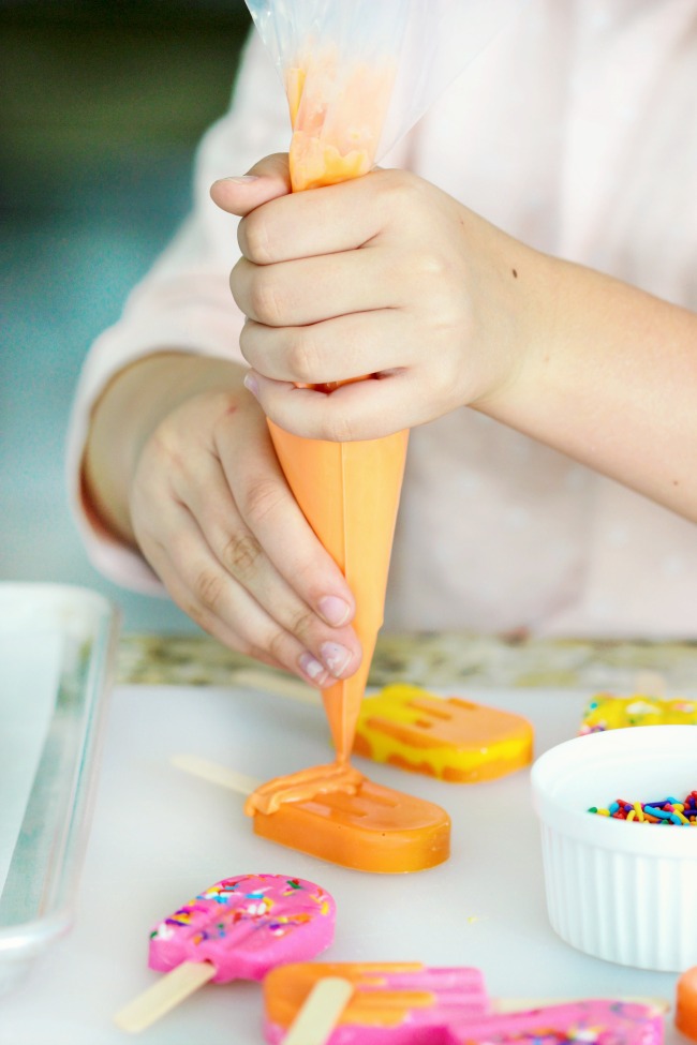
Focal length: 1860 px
the partially visible yellow candy seen at (442, 735) depth (cm): 79.4
the orange candy stick seen at (340, 818) len (cm): 11.0
the wooden popsicle stick seen at (163, 996) width, estimated (cm): 1.0
